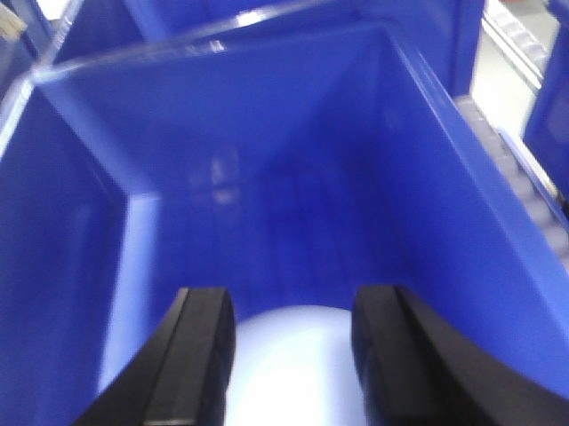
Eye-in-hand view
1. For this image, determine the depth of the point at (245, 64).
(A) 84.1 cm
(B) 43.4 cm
B
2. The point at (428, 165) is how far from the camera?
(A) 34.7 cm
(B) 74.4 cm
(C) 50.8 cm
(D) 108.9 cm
A
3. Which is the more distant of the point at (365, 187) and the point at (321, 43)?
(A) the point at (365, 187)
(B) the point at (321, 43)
A
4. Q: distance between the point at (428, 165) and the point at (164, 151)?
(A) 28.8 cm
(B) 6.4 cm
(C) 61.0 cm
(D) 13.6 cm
A
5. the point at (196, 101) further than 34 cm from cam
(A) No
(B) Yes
B
